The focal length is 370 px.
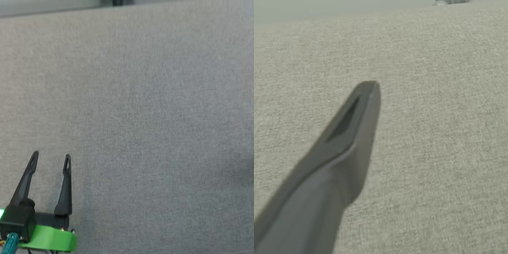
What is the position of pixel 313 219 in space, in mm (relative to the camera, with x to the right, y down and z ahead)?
(-12, 17, 73)

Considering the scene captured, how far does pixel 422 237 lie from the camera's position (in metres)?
0.19

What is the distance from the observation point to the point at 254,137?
0.26m

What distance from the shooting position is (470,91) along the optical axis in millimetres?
268

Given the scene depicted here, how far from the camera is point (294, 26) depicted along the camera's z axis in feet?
1.34

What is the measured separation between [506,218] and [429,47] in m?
0.18

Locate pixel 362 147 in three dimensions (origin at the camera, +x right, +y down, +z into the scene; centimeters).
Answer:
(-0.4, 0.5, 9.1)

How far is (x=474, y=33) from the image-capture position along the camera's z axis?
0.34 meters

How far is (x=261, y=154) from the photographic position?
0.25 meters

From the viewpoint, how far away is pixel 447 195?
208 mm

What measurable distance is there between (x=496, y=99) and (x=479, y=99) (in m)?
0.01

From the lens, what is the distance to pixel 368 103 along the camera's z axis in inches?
3.89

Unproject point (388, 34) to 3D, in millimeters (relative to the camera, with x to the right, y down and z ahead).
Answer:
(7, -91, 355)

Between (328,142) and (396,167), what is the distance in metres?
0.14

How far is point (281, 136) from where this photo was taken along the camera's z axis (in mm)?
261

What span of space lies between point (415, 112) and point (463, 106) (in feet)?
0.11
